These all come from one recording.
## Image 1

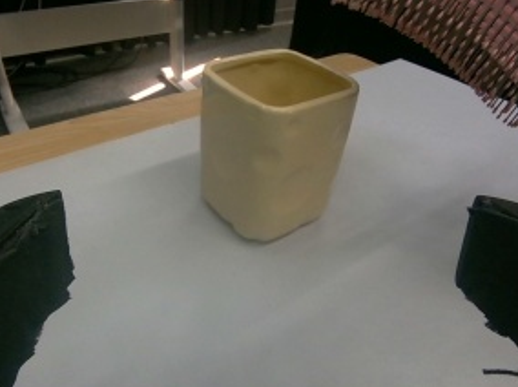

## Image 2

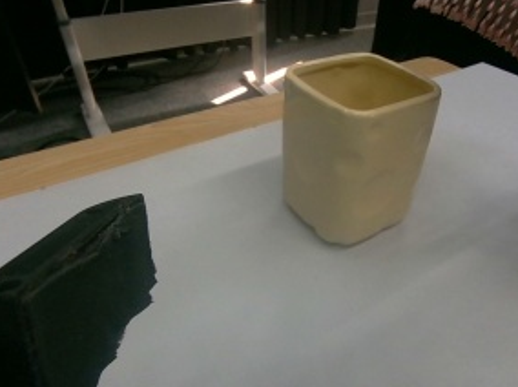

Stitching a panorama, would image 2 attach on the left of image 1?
yes

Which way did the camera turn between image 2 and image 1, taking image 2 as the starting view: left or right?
right

